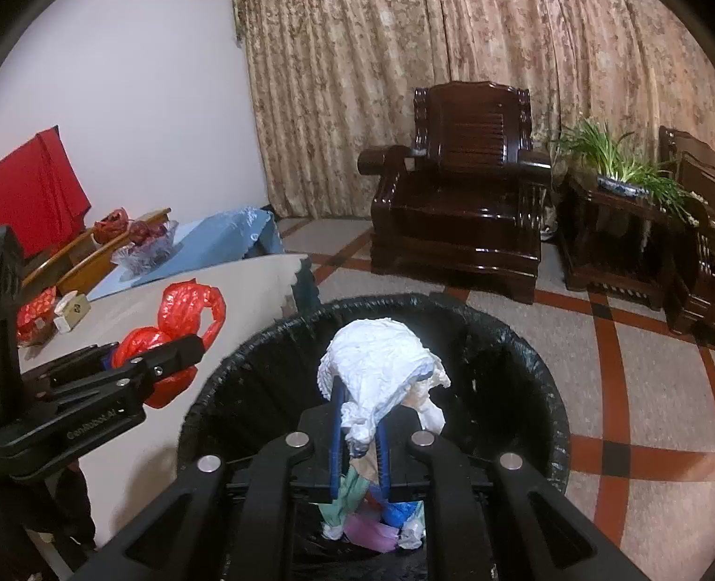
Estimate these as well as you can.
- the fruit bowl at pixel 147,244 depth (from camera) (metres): 0.7
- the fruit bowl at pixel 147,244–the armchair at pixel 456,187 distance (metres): 1.5
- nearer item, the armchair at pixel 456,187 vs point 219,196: armchair at pixel 456,187
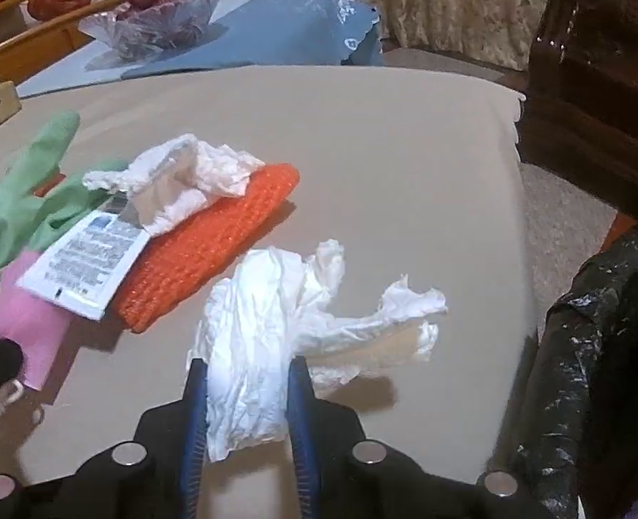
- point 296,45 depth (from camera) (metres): 0.6
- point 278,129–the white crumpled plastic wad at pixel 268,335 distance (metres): 0.3
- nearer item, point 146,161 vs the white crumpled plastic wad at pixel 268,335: white crumpled plastic wad at pixel 268,335
